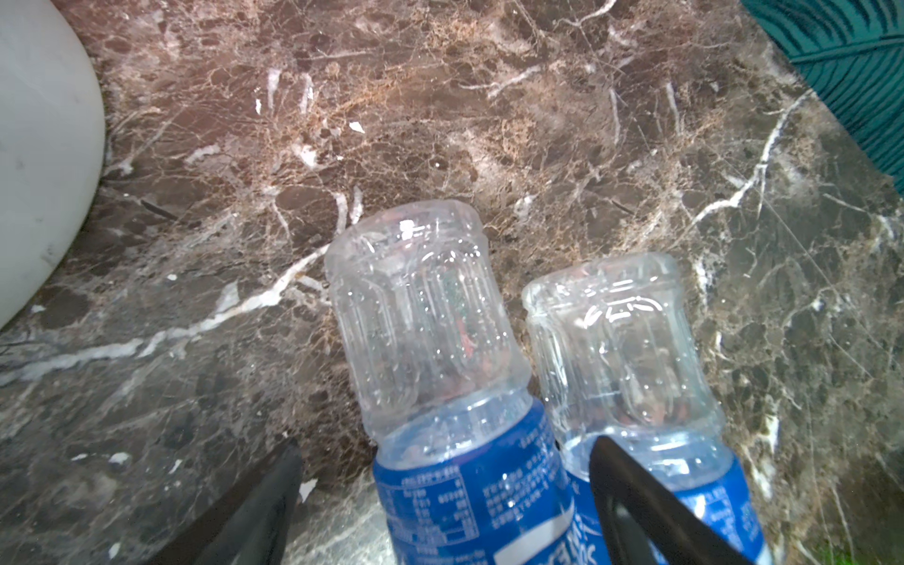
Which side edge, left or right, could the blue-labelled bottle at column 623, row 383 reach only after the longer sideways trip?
Left
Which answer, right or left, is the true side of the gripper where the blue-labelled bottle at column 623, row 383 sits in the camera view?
Right
